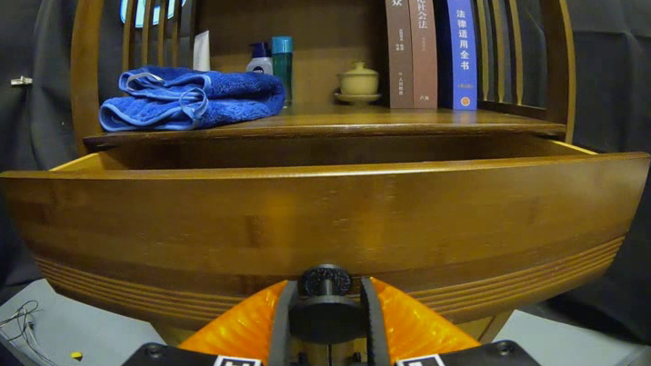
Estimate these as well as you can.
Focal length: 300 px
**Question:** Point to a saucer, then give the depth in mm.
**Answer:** (358,99), 471 mm

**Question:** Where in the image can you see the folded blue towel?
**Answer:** (190,95)

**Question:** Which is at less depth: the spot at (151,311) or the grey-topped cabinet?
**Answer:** not in the image

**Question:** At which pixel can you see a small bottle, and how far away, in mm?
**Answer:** (260,60), 484 mm

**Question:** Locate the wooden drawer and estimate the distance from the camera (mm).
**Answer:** (325,225), 137 mm

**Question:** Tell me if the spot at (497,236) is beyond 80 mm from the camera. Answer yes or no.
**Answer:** yes

